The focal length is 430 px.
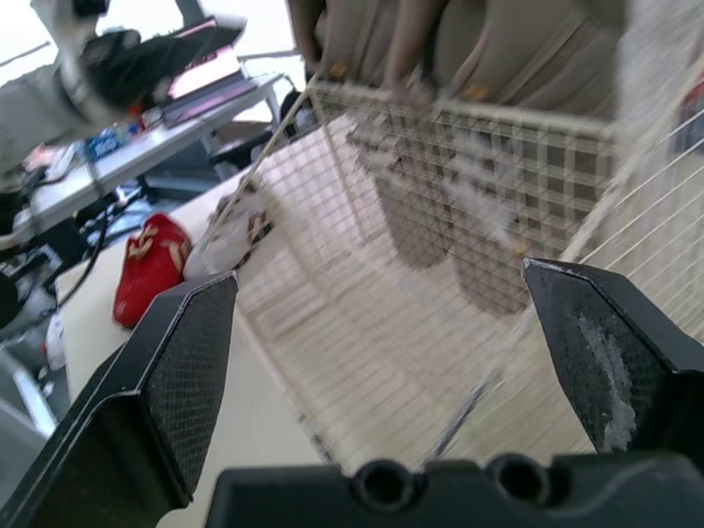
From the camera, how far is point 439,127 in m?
0.23

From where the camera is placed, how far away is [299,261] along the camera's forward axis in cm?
44.7

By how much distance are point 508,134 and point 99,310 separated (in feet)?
1.65

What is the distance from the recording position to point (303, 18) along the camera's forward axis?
0.871 ft

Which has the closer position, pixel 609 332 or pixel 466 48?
pixel 609 332

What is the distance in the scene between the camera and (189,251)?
51.8 centimetres

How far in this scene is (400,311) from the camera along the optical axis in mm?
374

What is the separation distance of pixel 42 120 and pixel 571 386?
0.39 meters

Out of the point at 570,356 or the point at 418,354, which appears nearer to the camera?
the point at 570,356

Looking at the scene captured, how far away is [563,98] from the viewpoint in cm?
16.0

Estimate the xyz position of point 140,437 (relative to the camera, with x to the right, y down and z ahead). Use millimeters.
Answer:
(-30, 25, 61)

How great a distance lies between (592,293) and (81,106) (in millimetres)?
367

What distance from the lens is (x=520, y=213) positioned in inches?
8.45

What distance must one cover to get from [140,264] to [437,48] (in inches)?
16.15

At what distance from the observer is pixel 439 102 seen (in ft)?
0.67

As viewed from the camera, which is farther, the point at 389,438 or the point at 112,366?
the point at 389,438

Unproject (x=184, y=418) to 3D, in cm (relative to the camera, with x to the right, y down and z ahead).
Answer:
(-2.7, 2.5, 6.9)

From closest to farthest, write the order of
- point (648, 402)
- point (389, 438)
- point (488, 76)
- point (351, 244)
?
point (648, 402) → point (488, 76) → point (389, 438) → point (351, 244)

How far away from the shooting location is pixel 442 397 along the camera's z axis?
0.30 metres

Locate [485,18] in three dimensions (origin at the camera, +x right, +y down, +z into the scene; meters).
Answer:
(0.054, -0.098, 0.172)

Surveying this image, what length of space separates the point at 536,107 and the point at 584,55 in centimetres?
2.6

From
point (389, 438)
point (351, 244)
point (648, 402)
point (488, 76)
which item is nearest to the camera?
point (648, 402)
